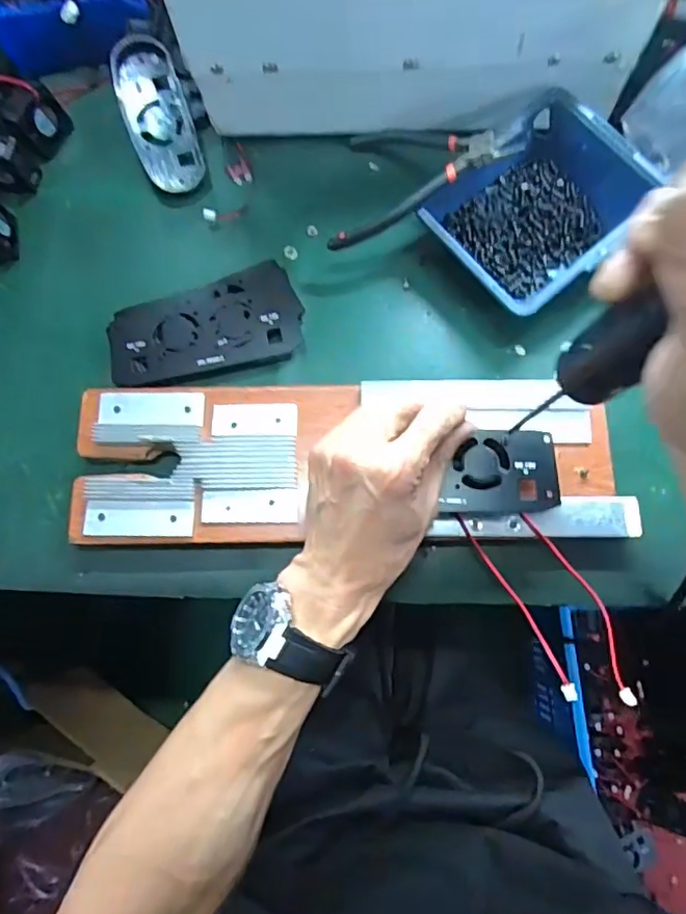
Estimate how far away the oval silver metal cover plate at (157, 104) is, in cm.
47.7
